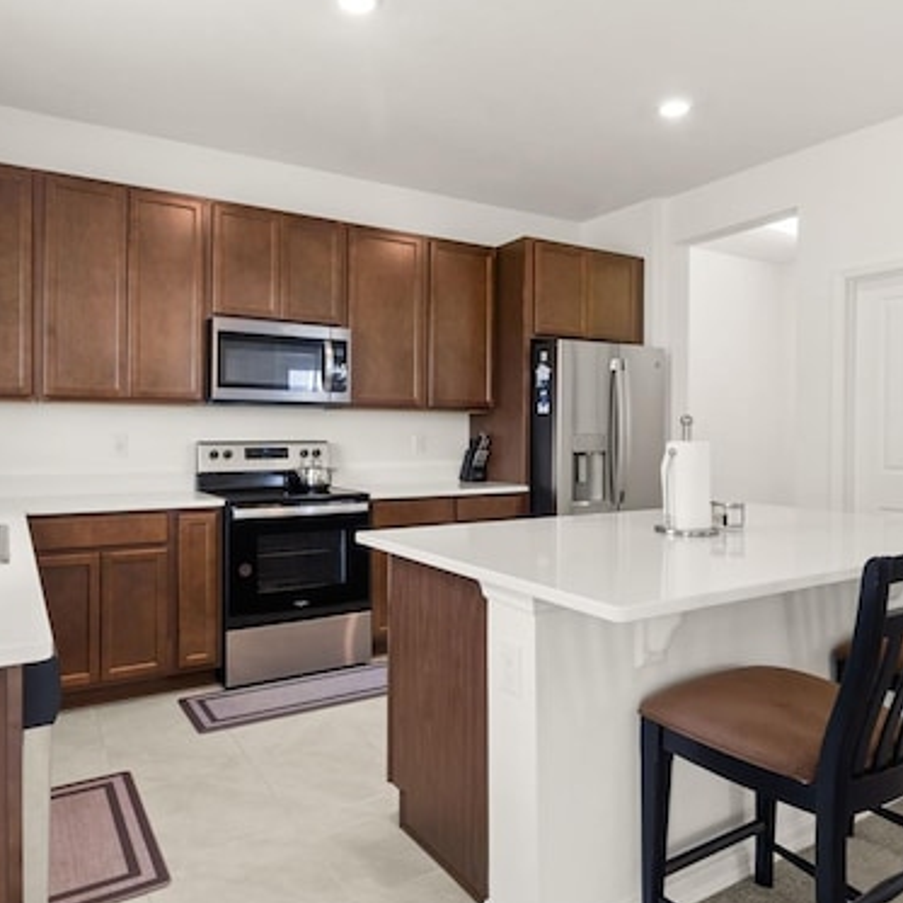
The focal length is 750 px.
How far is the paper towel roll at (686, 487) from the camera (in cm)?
216.6
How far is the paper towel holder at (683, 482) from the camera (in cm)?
214.6
